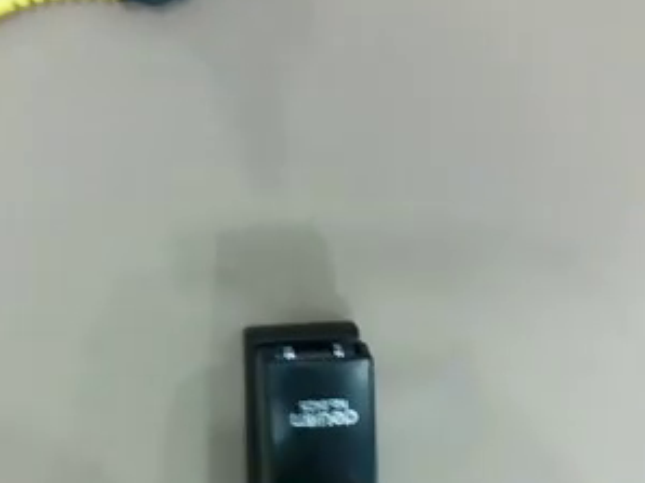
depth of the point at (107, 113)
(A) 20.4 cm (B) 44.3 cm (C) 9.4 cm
(A)
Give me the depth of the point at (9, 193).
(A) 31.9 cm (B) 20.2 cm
(B)
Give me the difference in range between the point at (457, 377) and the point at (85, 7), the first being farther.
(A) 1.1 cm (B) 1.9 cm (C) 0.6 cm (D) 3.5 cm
(D)
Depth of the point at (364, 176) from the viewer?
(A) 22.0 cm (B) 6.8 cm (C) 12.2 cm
(A)
